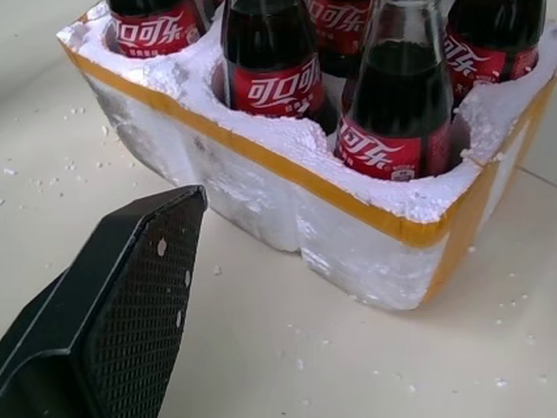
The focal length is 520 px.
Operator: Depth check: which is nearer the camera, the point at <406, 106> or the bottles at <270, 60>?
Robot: The point at <406, 106>.
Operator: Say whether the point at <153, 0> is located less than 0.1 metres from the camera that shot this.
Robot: No.
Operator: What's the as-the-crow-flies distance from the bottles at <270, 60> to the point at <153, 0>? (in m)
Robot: 0.09 metres.
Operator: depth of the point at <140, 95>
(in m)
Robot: 0.27 metres.
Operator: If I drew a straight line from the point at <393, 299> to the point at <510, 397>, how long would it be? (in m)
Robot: 0.07 metres.
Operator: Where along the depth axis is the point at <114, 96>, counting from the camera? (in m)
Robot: 0.30 metres.
